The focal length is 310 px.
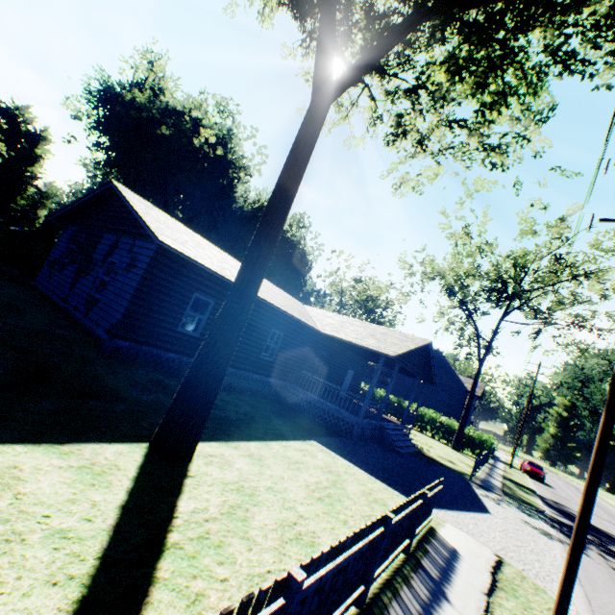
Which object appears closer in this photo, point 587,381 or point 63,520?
point 63,520

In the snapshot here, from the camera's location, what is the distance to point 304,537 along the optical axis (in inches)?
214

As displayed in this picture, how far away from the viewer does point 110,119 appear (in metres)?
36.3

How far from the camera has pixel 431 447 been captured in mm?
24062

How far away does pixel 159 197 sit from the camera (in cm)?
5244

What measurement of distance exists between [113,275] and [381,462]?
42.5 feet

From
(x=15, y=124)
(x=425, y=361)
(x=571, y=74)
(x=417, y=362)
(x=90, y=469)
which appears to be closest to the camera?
(x=90, y=469)

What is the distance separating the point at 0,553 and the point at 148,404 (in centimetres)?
581

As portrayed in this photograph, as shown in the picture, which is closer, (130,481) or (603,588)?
(130,481)

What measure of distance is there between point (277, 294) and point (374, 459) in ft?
33.2

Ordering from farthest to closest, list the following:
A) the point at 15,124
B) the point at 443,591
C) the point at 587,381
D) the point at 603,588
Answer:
the point at 587,381 > the point at 15,124 > the point at 603,588 > the point at 443,591

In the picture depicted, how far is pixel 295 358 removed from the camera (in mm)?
18094

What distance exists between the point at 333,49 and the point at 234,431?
11512mm

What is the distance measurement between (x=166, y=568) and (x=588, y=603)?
1019 centimetres

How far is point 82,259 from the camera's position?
536 inches

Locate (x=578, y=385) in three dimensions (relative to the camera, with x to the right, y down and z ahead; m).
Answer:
(68.29, 19.77, 77.62)

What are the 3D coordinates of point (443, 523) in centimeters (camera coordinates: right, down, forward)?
(383, 608, 867)

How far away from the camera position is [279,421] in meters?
12.8

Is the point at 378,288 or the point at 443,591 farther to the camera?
the point at 378,288

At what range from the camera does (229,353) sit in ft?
21.9

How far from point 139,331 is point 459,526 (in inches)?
469

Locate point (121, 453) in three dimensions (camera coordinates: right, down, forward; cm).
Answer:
(-346, 271, 572)

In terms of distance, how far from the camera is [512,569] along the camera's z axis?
24.5ft
